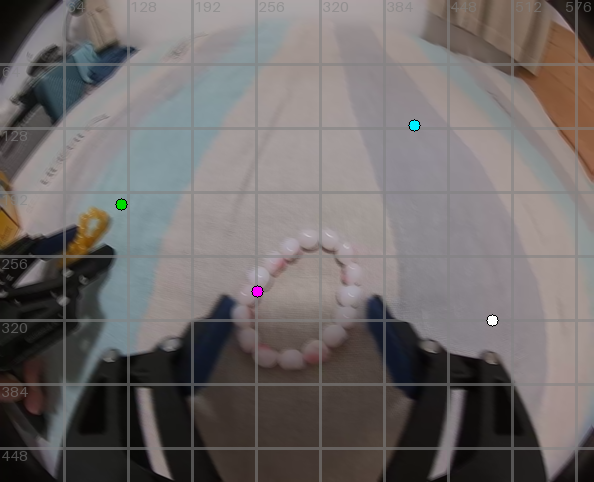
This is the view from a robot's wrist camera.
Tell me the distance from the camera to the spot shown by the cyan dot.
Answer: About 22.9 centimetres from the camera.
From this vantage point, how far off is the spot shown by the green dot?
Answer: Depth: 15.4 centimetres.
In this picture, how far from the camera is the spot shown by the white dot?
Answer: The depth is 11.0 centimetres.
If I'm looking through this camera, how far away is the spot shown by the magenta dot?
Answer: It's roughly 11.5 centimetres from the lens.
